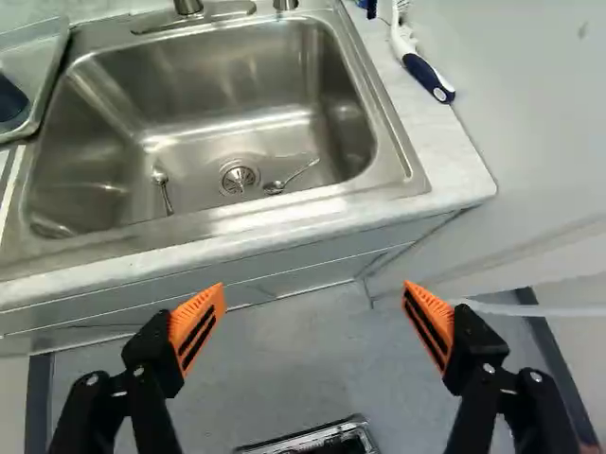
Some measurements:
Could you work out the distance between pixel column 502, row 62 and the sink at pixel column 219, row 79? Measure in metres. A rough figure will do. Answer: 0.53
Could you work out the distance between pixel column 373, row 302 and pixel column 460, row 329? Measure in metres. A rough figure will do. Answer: 1.01
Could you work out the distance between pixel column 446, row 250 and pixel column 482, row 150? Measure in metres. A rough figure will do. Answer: 0.20
